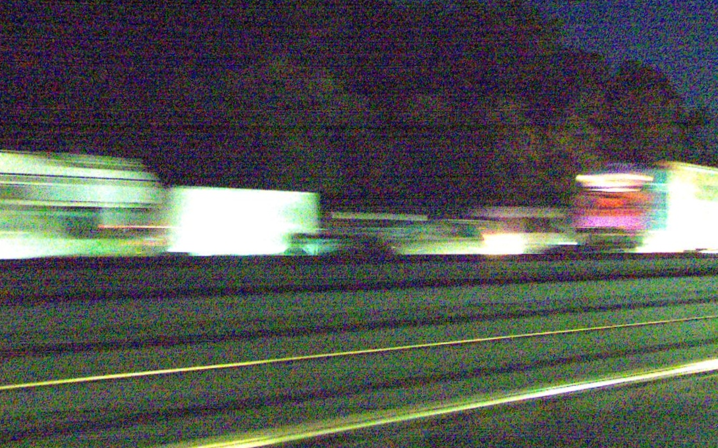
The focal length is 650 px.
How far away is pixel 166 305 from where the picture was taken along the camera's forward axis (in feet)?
9.02

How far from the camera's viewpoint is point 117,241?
1085 centimetres

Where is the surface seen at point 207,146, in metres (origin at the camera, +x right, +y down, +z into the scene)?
(-13.19, -6.46, 55.62)

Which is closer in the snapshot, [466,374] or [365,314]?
[365,314]

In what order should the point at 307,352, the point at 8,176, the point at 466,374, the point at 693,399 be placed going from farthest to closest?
the point at 8,176, the point at 693,399, the point at 466,374, the point at 307,352

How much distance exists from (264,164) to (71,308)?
168ft

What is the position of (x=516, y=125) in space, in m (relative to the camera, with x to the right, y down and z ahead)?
(17.36, -10.41, 72.93)

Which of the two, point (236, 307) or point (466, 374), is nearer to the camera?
point (236, 307)

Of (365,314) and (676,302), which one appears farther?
(676,302)

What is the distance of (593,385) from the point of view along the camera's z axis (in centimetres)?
544

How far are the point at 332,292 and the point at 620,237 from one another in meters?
16.0

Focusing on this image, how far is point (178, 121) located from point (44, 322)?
183 ft

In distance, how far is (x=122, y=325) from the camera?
2641mm

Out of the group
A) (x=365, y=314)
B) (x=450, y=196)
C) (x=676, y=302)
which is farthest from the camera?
(x=450, y=196)

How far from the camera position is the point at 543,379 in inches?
163

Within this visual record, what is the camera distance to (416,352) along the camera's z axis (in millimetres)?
3564

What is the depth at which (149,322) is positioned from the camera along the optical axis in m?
2.71

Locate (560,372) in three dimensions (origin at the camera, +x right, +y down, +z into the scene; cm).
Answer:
(129, 92, 424)

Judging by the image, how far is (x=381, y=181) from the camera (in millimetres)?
65337

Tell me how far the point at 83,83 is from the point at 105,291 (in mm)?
59891

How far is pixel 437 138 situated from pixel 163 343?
70.6 m

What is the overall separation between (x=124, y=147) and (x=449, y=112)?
41.2m

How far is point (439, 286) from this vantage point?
12.7ft
